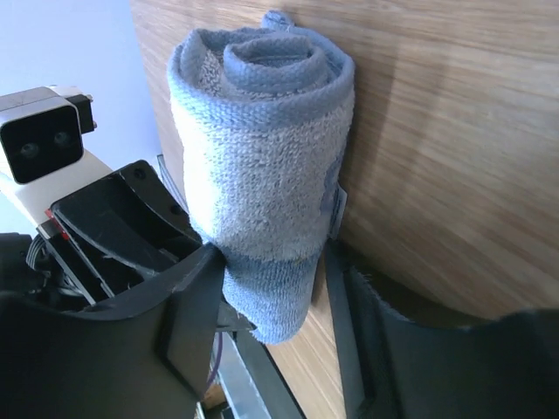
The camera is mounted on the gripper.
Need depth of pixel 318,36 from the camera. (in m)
0.113 meters.
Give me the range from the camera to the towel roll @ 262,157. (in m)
0.094 meters.
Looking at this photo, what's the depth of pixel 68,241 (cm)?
20.1 centimeters.
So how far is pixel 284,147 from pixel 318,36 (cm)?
4.7 centimeters.
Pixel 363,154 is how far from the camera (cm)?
11.5 centimeters.
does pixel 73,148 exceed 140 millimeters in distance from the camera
Yep.
